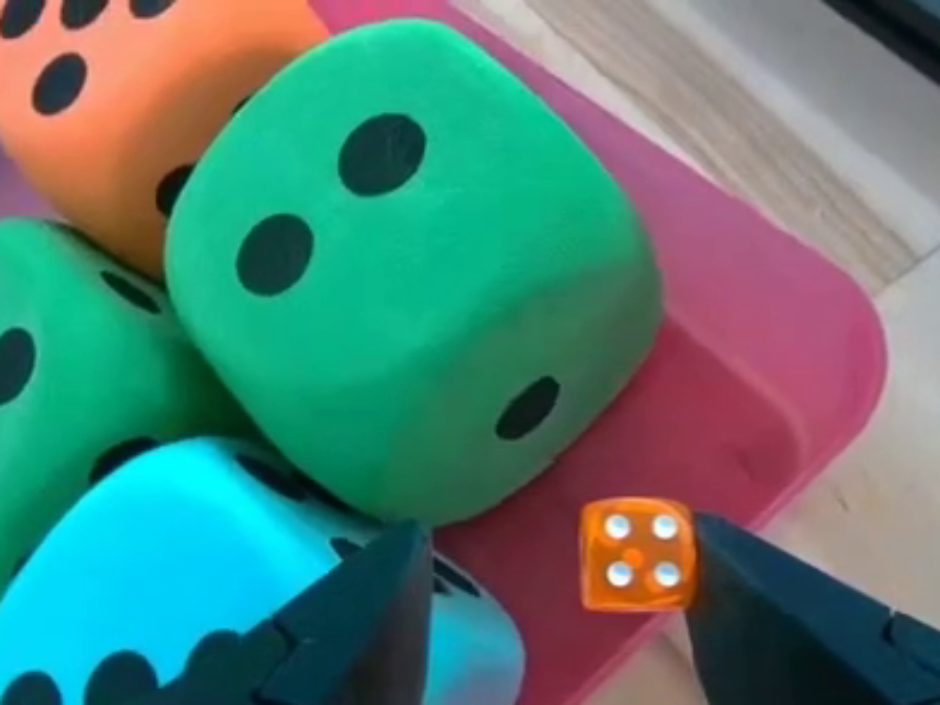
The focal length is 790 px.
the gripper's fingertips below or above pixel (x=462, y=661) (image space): above
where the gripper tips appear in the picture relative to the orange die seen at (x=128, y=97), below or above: below
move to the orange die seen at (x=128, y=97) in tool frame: 94 mm to the left, 64 mm up, 95 mm forward
